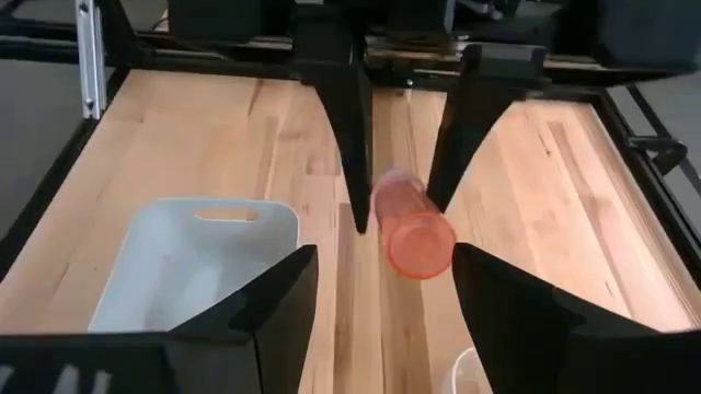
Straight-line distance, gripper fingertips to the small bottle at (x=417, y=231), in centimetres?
around 1.1 centimetres
